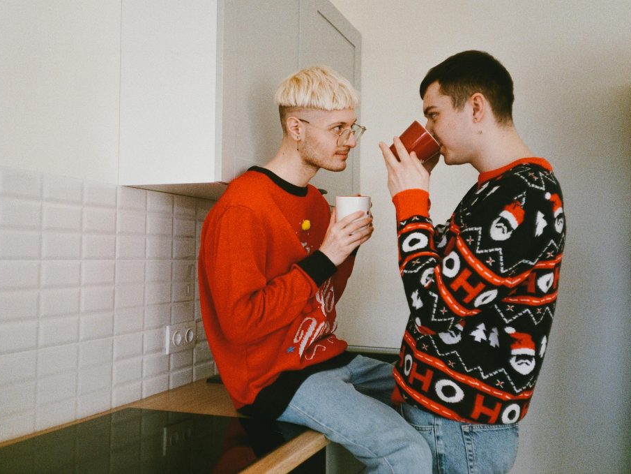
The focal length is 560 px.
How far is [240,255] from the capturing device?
1.18 m

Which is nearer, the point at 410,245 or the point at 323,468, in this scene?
the point at 410,245

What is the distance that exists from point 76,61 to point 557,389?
1952 mm

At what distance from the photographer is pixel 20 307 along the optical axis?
1.16 m

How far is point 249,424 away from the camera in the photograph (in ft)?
4.16

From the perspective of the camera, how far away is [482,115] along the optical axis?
119 cm

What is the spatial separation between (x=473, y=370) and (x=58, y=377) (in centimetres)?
90

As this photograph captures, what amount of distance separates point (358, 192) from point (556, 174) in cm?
78

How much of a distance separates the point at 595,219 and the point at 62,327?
6.03 ft

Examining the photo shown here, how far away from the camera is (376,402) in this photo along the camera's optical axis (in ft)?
4.10

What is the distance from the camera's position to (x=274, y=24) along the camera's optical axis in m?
1.60

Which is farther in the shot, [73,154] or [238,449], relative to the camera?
[73,154]

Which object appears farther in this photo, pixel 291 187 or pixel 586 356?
pixel 586 356

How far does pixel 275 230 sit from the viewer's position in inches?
50.9

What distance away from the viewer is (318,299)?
1.38 m

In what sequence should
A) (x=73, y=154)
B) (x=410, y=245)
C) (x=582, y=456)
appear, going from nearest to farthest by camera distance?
(x=410, y=245), (x=73, y=154), (x=582, y=456)

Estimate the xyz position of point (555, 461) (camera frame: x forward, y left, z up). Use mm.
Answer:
(2111, -908, -849)

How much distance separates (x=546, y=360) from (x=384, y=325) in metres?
0.66

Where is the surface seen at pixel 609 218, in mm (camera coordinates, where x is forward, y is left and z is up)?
(2073, -1094, 70)

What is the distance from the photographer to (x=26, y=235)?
1.18 metres

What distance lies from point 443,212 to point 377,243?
316 mm

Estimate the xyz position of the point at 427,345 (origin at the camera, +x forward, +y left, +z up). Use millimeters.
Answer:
(1140, -228, -222)

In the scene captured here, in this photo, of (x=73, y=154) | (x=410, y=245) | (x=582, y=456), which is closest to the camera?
(x=410, y=245)
